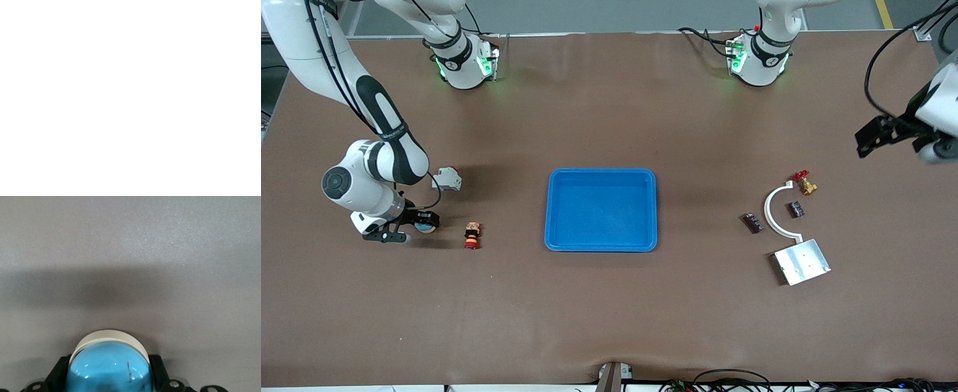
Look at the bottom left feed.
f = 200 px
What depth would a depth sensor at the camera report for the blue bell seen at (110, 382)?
117 millimetres.

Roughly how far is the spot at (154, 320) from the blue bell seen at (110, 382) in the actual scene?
53 millimetres.

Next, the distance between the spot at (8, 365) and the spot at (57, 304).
66 millimetres.

